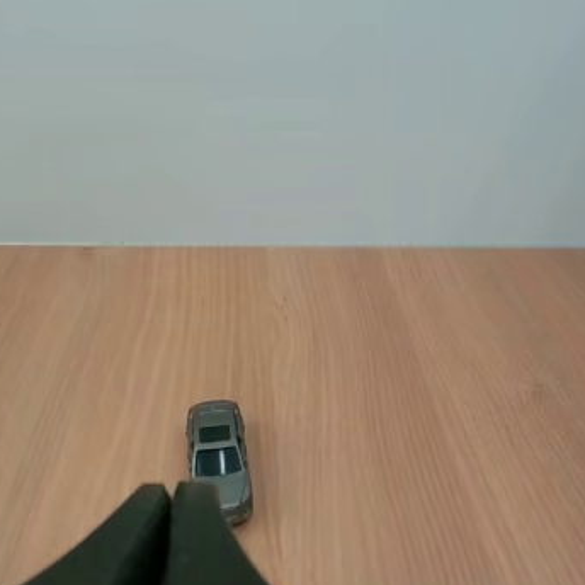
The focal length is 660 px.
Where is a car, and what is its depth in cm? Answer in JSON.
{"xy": [215, 424], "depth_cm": 29.8}
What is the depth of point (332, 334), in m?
0.395
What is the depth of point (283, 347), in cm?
38.3
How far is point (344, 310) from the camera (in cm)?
41.7
